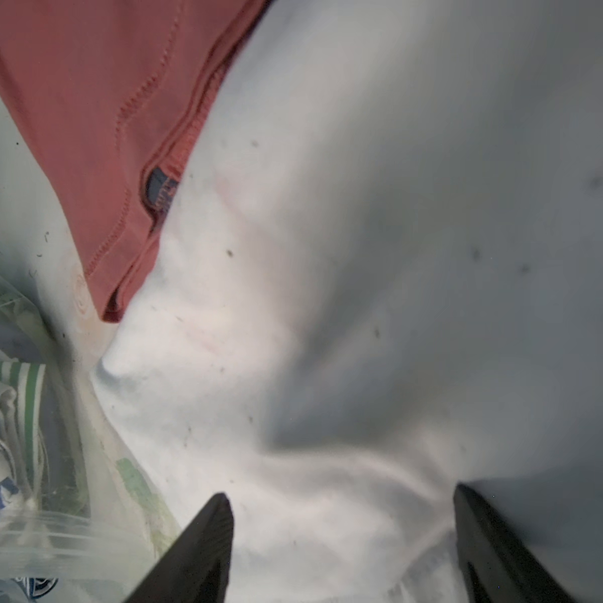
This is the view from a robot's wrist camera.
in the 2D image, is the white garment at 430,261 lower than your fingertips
no
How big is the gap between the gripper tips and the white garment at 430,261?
2.6 inches
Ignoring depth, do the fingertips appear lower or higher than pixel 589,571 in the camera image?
higher
